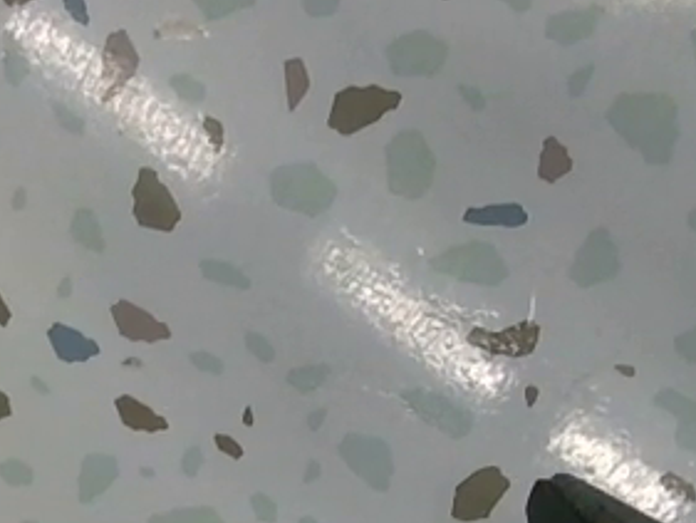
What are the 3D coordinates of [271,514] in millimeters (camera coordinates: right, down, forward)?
(-24, 80, 301)

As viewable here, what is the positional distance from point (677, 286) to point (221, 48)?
0.137 meters

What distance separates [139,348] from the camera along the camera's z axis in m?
0.302

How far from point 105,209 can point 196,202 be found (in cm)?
3.1

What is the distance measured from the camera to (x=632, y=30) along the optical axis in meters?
0.249

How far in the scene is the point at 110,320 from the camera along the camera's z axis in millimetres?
303

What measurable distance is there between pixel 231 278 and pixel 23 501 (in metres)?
0.118

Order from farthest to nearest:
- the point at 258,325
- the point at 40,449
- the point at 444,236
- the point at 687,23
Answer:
the point at 40,449
the point at 258,325
the point at 444,236
the point at 687,23

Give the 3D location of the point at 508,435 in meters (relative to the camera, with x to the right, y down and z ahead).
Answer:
(0.045, 0.049, 0.275)

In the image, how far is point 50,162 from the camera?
29.9 cm

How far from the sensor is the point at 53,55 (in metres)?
0.292

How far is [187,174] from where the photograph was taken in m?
0.287

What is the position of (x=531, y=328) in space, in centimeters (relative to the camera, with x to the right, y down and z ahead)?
(4.9, 1.8, 26.8)

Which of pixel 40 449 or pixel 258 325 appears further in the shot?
pixel 40 449

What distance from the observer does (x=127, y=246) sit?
297 millimetres

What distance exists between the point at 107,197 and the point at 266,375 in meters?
0.073

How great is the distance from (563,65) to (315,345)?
0.101 m

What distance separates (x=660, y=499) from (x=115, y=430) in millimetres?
167

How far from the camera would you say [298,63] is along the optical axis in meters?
0.272

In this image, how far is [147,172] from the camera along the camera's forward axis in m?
0.291

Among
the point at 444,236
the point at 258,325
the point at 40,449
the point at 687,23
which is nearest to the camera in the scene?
the point at 687,23

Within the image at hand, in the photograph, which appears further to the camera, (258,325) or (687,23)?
(258,325)

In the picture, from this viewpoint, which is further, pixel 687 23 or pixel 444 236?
pixel 444 236
